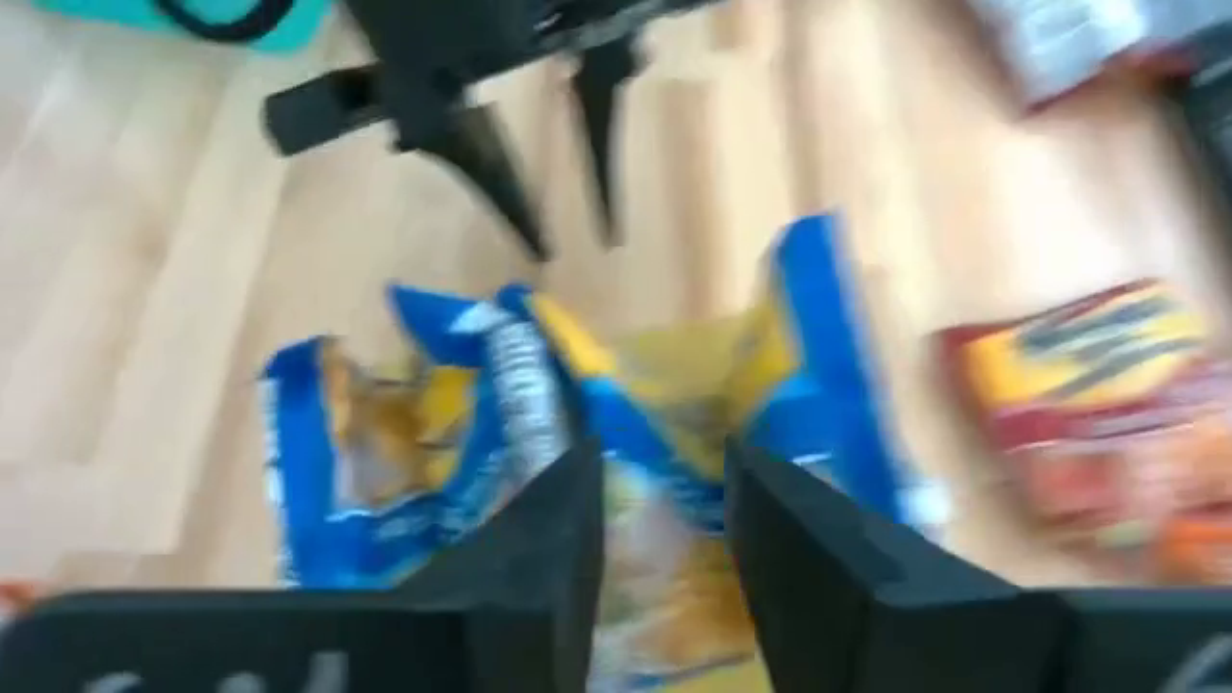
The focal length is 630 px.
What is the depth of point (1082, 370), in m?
0.291
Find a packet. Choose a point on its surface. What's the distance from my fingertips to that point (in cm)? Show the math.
Where the fingertips would meet: at (670, 458), depth ≈ 10.9 cm
Packet: at (1092, 382), depth ≈ 28.8 cm
Ahead = object depth - fingertip depth = 28.8 - 10.9 = 17.9 cm
Right of the fingertips ≈ 21.4 cm
Down from the fingertips ≈ -0.4 cm
Distance = √(ahead² + right² + down²) = √(17.9² + 21.4² + (-0.4)²) = 27.9 cm
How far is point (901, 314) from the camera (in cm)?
32.2
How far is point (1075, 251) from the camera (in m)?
0.349
